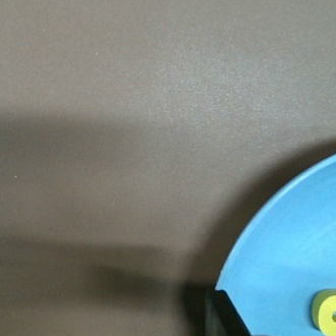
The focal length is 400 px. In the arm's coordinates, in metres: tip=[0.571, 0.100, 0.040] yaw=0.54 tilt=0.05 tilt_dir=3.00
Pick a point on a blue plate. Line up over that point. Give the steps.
Blue plate: pixel (277, 254)
Spot straight below the gripper: (98, 260)
Error right in the picture ≈ 0.090 m
Error up in the picture ≈ 0.004 m
Picture right, in the arm's axes = (cos(yaw), sin(yaw)) = (cos(0.54), sin(0.54)) = (0.858, 0.514)
Picture up, in the arm's axes = (-sin(yaw), cos(yaw)) = (-0.514, 0.858)
Move = error right × picture right + error up × picture up = 0.090 × (0.858, 0.514) + 0.004 × (-0.514, 0.858) = (0.075, 0.050) m
Goal = tip + move = (0.571, 0.100) + (0.075, 0.050) = (0.646, 0.150) m
Distance to move = √(0.075² + 0.050²) = 0.090 m
Lined up to begin with (within 0.02 m)? 0.090 ≥ 0.02, so no
